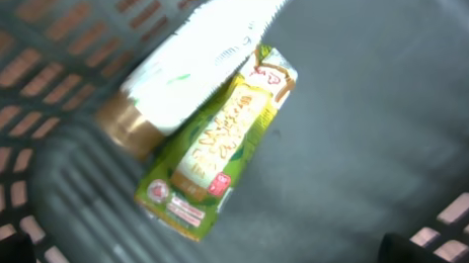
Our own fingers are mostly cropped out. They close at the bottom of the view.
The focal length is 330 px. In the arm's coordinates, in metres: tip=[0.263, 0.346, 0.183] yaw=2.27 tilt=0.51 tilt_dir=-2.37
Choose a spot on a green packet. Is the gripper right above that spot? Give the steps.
Green packet: pixel (188, 184)
Where the gripper would land: (205, 198)
Error right in the picture: about -0.011 m
Error up in the picture: about 0.009 m
Picture right, in the arm's axes = (cos(yaw), sin(yaw)) = (cos(2.27), sin(2.27)) = (-0.644, 0.765)
Picture up, in the arm's axes = (-sin(yaw), cos(yaw)) = (-0.765, -0.644)
Move = error right * picture right + error up * picture up = -0.011 * (-0.644, 0.765) + 0.009 * (-0.765, -0.644) = (0.000, -0.014) m
Target = tip + move = (0.263, 0.346) + (0.000, -0.014) = (0.263, 0.332) m
Distance to move = sqrt(0.000^2 + (-0.014)^2) = 0.014 m
Lined up (within 0.02 m)? 0.014 < 0.02, so yes
